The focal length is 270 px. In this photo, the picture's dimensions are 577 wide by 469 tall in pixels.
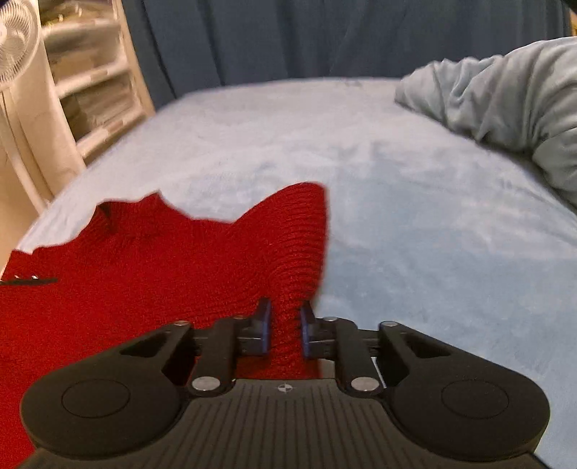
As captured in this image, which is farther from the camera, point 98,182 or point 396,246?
point 98,182

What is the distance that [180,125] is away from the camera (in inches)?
26.48

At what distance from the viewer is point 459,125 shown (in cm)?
45.1

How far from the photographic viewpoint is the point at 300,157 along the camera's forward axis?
0.41 m

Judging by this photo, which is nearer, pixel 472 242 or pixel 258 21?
pixel 472 242

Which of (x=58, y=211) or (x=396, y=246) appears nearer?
(x=396, y=246)

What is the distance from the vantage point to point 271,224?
0.20m

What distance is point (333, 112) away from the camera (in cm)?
58.3

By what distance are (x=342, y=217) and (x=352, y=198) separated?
0.127 feet

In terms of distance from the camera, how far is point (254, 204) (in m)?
0.32

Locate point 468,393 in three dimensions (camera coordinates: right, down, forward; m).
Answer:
(0.044, 0.036, 0.046)

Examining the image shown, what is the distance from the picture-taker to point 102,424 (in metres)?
0.04

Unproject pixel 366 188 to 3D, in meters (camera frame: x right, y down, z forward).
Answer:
(0.100, -0.066, 0.322)

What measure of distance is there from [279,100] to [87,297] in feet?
2.35

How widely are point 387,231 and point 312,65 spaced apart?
3.028 feet

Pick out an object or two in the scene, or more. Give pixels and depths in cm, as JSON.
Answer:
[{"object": "bed", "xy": [415, 217], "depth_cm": 27.3}, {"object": "red sweater", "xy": [152, 274], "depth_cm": 22.5}]

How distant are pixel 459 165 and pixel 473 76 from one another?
0.26 metres

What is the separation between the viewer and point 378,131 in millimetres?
473
